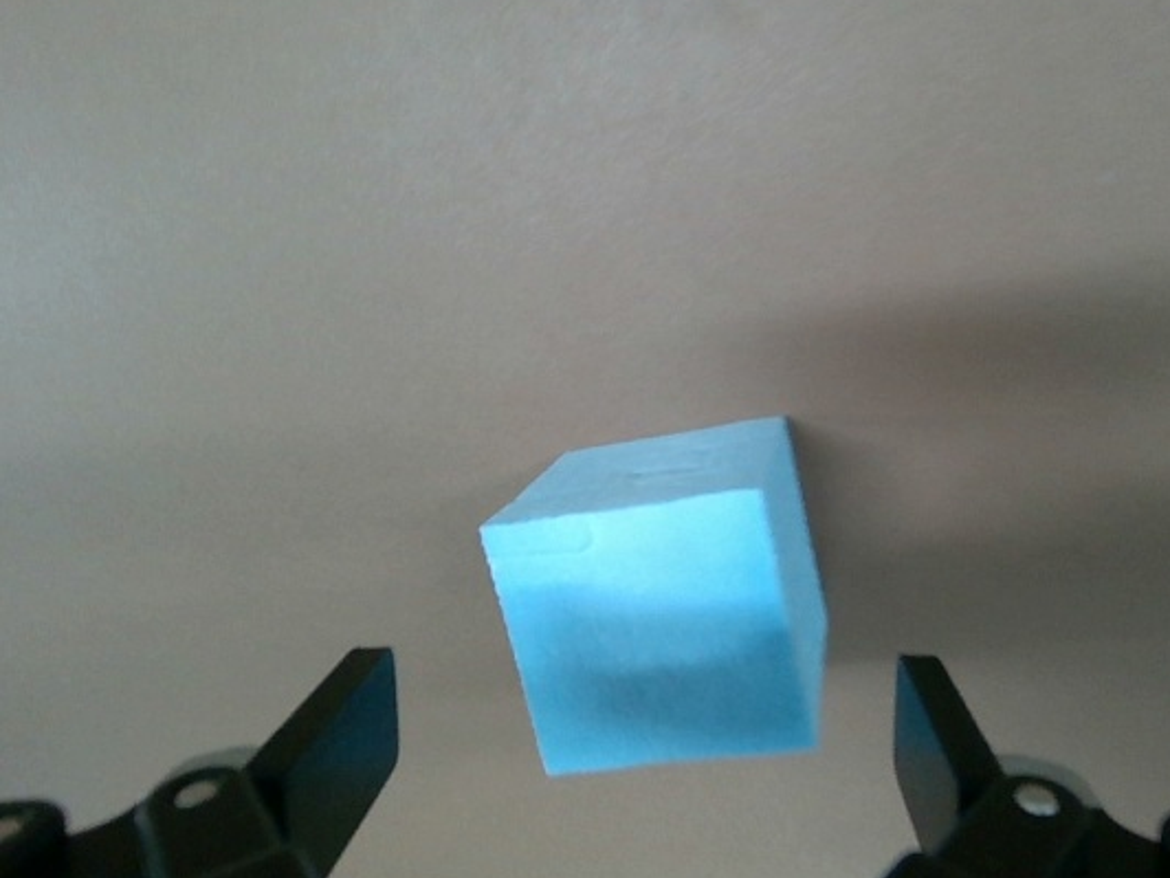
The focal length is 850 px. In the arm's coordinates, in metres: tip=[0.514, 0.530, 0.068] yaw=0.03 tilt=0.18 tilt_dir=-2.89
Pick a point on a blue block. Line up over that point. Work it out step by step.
Blue block: pixel (652, 562)
Where the gripper would land: (660, 657)
Error right in the picture: about -0.001 m
Error up in the picture: about 0.019 m
Picture right, in the arm's axes = (cos(yaw), sin(yaw)) = (cos(0.03), sin(0.03)) = (1.000, 0.030)
Picture up, in the arm's axes = (-sin(yaw), cos(yaw)) = (-0.030, 1.000)
Move = error right * picture right + error up * picture up = -0.001 * (1.000, 0.030) + 0.019 * (-0.030, 1.000) = (-0.002, 0.019) m
New position = tip + move = (0.514, 0.530) + (-0.002, 0.019) = (0.512, 0.549) m
Length of the move = sqrt((-0.002)^2 + 0.019^2) = 0.019 m
Lined up before moving (within 0.02 m)? 0.019 < 0.02, so yes
